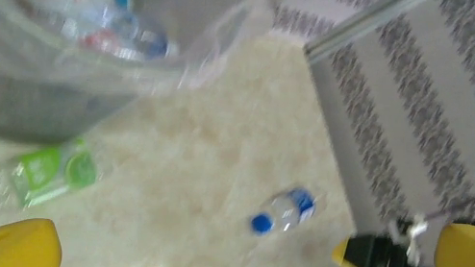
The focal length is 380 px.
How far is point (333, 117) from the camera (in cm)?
89.9
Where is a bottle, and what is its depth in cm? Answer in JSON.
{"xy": [290, 207], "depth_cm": 63.7}
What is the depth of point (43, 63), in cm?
24.7
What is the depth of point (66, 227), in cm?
45.4
